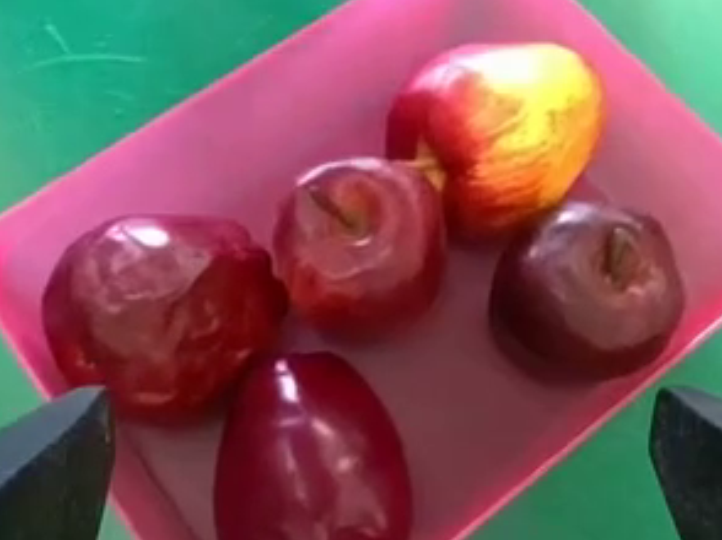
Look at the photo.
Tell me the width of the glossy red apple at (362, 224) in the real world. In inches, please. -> 2.4 inches.
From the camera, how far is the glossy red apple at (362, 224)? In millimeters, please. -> 279 millimeters.
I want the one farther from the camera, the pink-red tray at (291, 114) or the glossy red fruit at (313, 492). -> The pink-red tray.
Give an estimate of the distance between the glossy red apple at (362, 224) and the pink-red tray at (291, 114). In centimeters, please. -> 8.9 centimeters.
